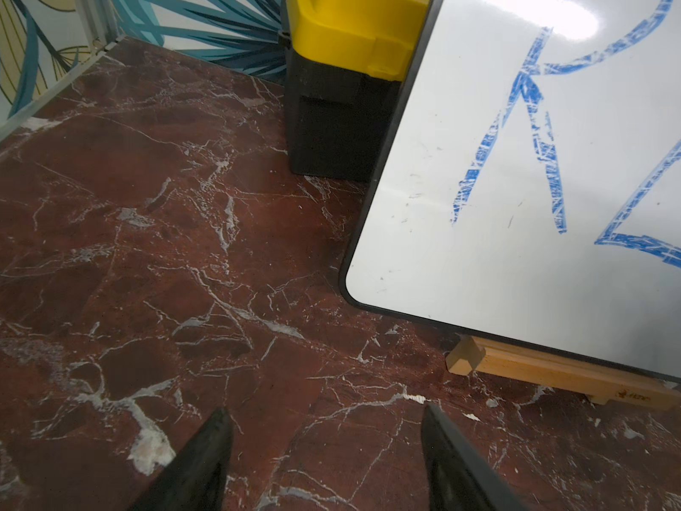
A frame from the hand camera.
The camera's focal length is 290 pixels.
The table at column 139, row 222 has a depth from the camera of 256 mm.
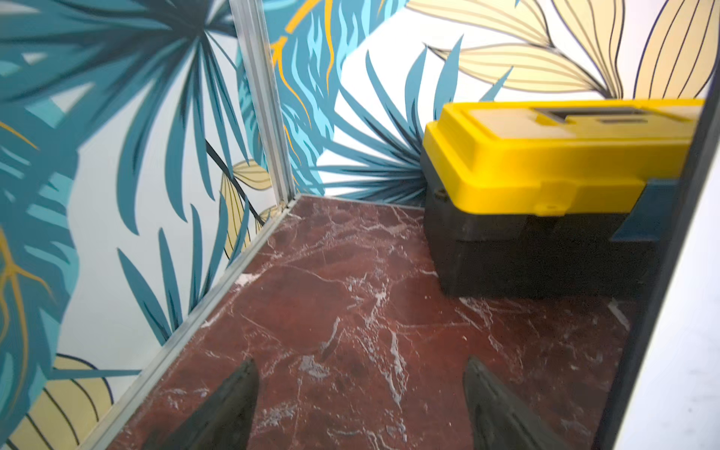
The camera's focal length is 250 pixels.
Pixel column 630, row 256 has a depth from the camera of 255 mm.
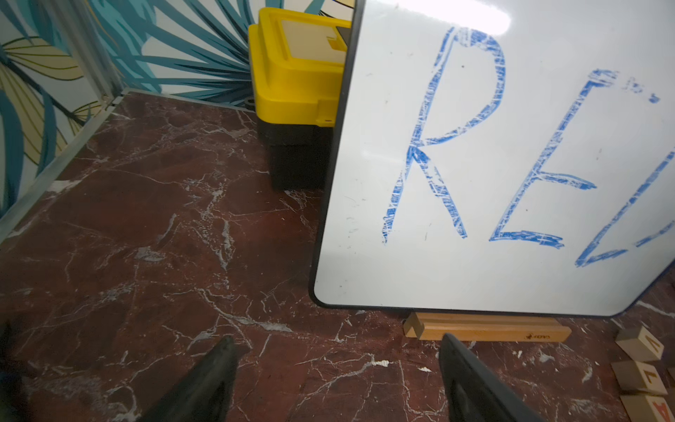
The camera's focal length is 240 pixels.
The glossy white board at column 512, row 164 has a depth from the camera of 194 mm.
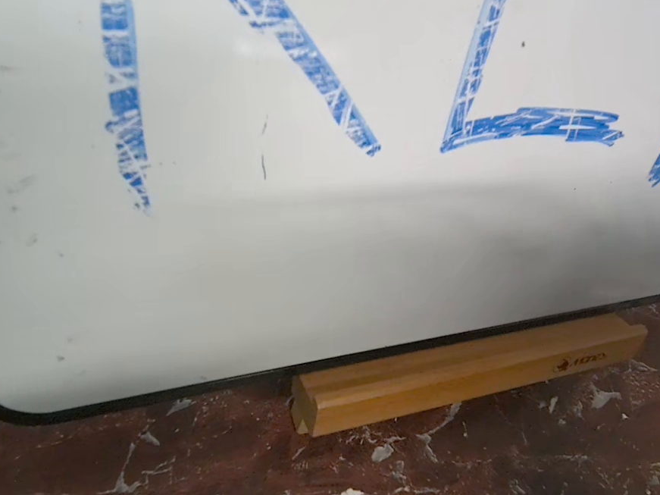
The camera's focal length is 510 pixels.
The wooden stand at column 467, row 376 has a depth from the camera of 232 mm.
